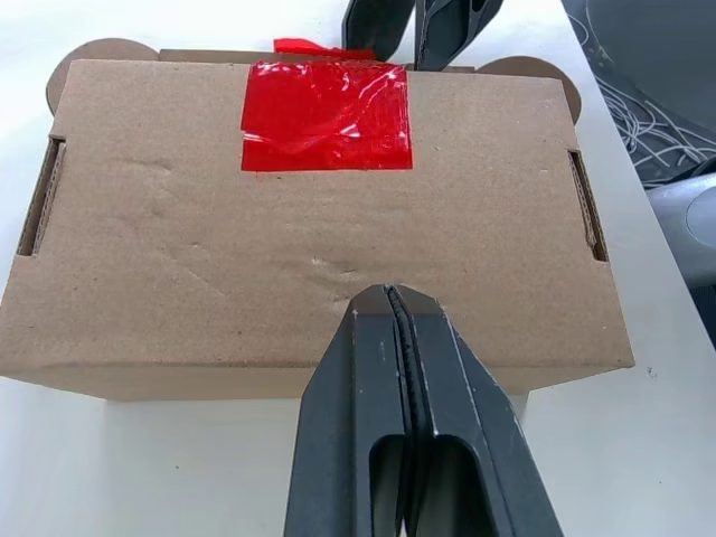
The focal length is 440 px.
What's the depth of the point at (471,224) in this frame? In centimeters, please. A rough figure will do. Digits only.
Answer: 11
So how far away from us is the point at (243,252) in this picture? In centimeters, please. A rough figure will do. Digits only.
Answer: 11
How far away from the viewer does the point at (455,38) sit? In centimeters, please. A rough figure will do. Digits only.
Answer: 12
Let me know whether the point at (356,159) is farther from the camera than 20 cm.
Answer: no
